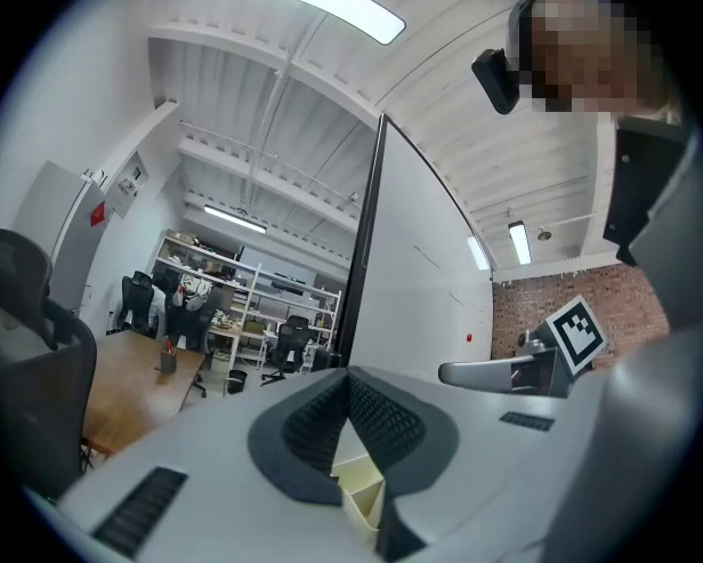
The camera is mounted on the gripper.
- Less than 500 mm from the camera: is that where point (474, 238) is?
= No.
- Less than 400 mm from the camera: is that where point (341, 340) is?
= Yes.
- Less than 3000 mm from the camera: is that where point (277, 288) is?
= No.
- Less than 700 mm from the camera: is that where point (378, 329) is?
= Yes.
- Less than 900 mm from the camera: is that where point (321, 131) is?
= No.
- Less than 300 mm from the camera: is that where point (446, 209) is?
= No.
